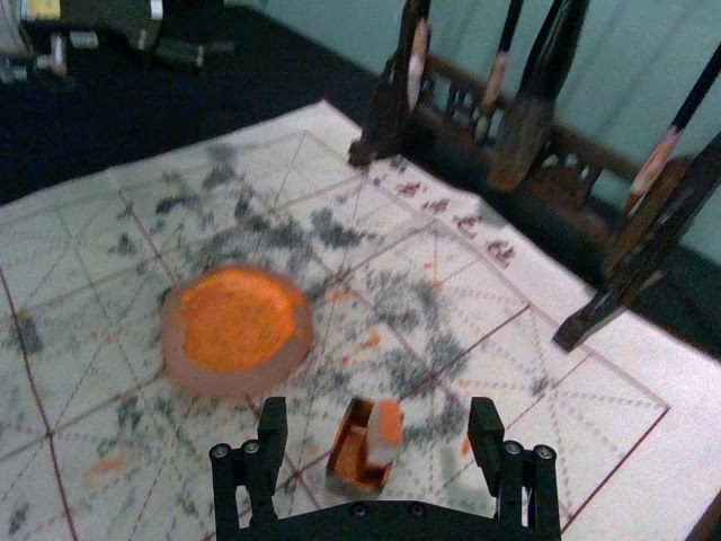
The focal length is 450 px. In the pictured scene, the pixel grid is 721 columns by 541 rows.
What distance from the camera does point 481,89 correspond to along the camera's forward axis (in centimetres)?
32.9

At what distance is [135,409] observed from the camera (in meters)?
0.252

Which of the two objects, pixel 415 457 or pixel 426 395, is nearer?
pixel 415 457

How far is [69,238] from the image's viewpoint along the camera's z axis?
0.346 metres

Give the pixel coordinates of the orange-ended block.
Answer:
(385,428)

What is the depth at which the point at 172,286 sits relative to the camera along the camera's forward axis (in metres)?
0.317

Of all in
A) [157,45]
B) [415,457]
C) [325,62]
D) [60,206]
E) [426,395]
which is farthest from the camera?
[325,62]

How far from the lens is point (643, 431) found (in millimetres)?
250

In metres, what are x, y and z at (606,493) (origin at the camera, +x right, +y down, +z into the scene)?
(0.129, 0.115, 0.227)

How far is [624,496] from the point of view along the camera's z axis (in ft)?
0.743

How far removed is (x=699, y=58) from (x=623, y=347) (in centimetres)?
21.5

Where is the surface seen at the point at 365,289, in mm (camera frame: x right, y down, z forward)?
(6, 13, 317)

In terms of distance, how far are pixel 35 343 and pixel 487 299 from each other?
30.0 centimetres

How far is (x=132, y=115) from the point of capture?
48.4 centimetres

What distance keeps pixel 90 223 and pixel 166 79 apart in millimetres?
278

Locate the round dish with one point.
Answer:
(183, 363)

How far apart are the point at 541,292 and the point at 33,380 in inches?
13.25

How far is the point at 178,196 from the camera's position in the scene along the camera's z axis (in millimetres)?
389

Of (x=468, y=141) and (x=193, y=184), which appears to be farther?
(x=193, y=184)
